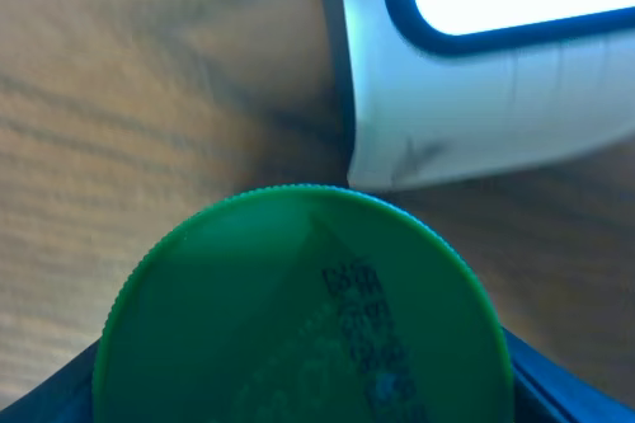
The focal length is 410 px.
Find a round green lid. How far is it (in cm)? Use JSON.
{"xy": [301, 315], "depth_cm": 7.1}
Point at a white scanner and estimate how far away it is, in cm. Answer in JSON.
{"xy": [513, 64], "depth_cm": 8.3}
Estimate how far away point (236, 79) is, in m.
0.15
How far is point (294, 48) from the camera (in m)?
0.15
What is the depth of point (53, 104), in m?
0.15
